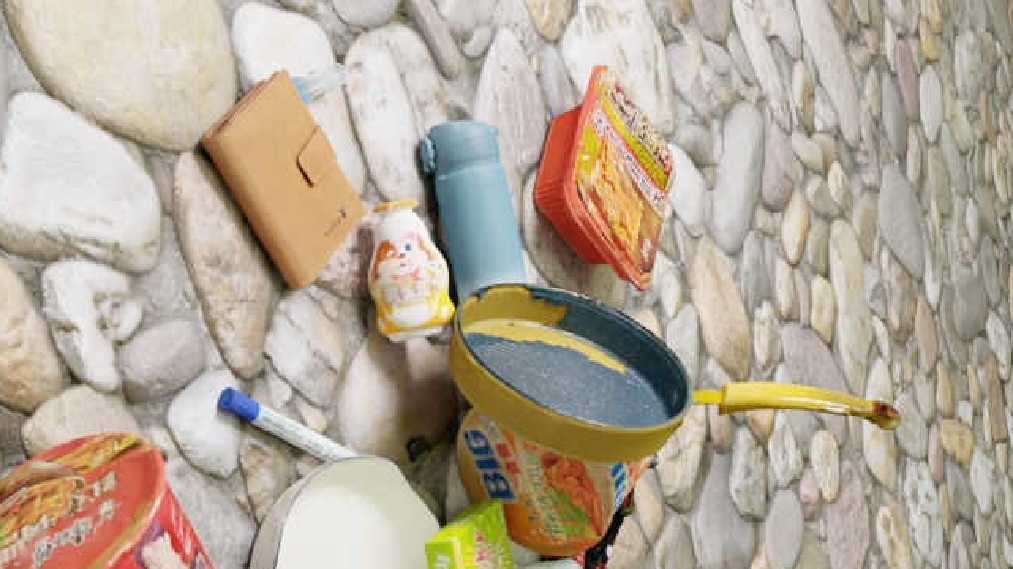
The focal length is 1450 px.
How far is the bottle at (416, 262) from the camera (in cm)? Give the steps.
Endpoints: (393, 201), (420, 337)
Actual size ≈ 11.0 cm
Size in the image = √((420 - 393)² + (337 - 201)²) = 139 px
Depth = focal length × actual size / size in the image = 1450 × 11.0 / 139 = 114.7 cm
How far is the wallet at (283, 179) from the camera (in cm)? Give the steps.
Endpoints: (236, 101), (330, 258)
Actual size ≈ 13.5 cm
Size in the image = √((330 - 236)² + (258 - 101)²) = 183 px
Depth = focal length × actual size / size in the image = 1450 × 13.5 / 183 = 107.0 cm
